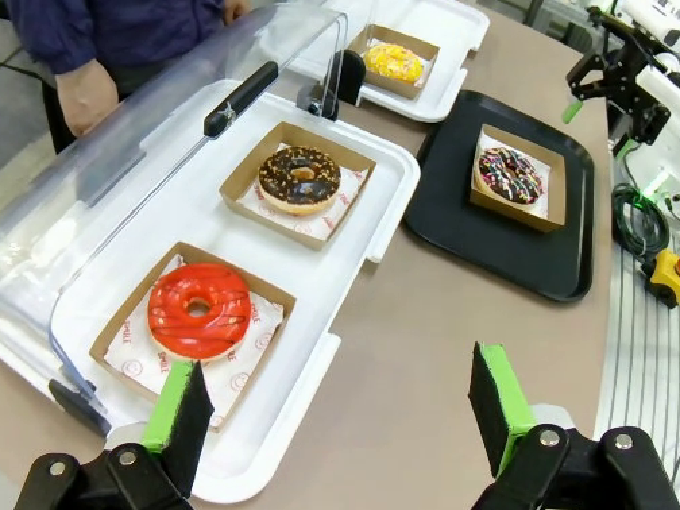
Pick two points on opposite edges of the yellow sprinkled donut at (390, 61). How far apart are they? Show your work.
Physical size: about 9.3 cm
Edges: (367, 52), (423, 71)
Size in pixels = sqrt((423 - 367)^2 + (71 - 52)^2) = 59 px
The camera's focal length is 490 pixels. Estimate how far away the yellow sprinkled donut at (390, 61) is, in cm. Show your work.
Depth = focal length * physical size / size in pixels = 490 * 9.3 / 59 = 77.2 cm
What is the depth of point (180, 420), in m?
0.11
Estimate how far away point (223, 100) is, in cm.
34.0
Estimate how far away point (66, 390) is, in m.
0.33
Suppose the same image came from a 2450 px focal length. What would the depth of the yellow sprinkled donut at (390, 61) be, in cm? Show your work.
Depth = focal length * physical size / size in pixels = 2450 * 9.3 / 59 = 386.2 cm
